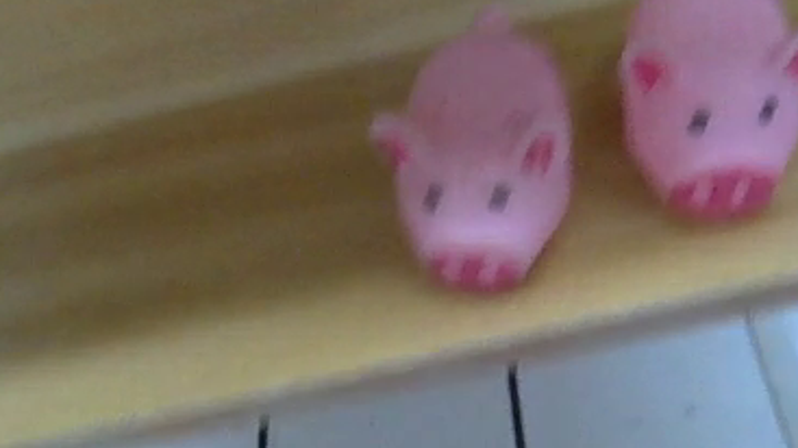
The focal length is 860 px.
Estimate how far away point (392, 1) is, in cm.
20.1
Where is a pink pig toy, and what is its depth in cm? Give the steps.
Position in the image: (477, 148)
Edge pixels: (409, 239), (559, 79)
Size in the image = sqrt((559 - 409)^2 + (239 - 79)^2) = 219 px
Real size ≈ 3.9 cm
Depth = focal length * real size / size in the image = 860 * 3.9 / 219 = 15.3 cm
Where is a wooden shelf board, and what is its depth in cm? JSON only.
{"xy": [138, 235], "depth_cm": 18.0}
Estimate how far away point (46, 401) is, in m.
0.164
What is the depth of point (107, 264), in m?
0.178
